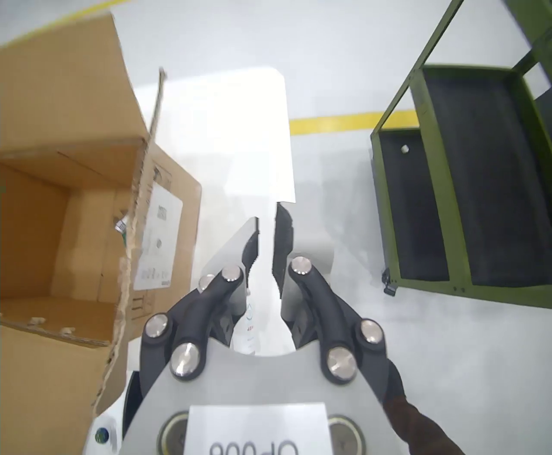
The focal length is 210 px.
the surface at <281, 114> → the green cart at pixel <453, 172> length (cm) = 47.9
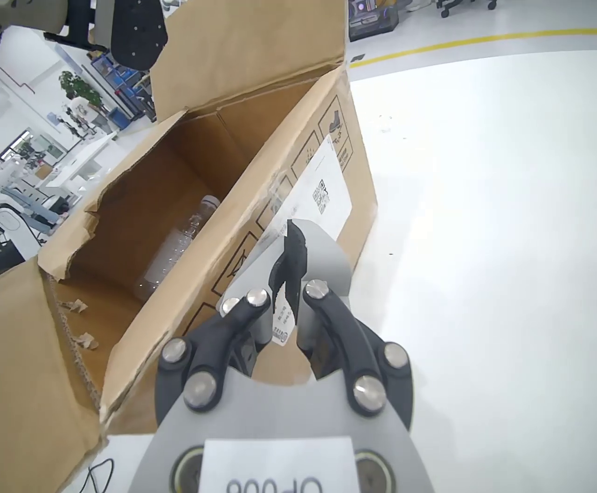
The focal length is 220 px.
the surface at <179, 199> → the surface at <386, 245> length (cm) = 29.5
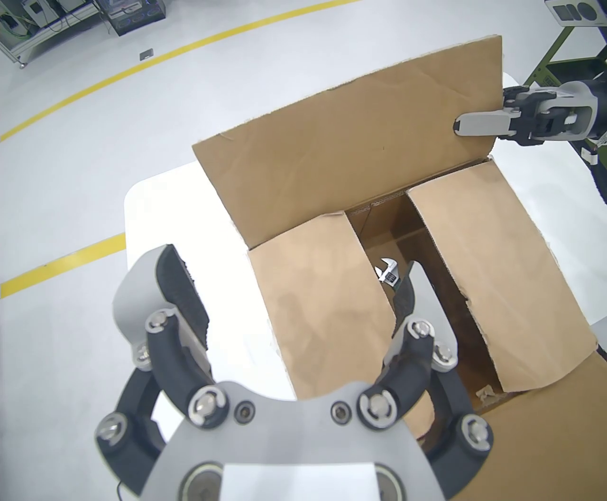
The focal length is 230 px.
the brown cardboard box at pixel <380, 224> → the white tabletop at pixel <156, 199> length (cm) = 47.9
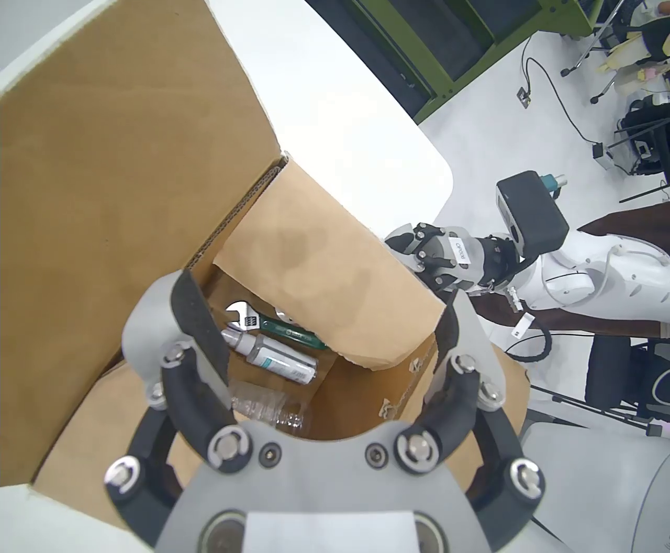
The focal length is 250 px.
the small grey bottle at pixel <273, 358> → the wrench at pixel <246, 316> length (cm) = 6.7
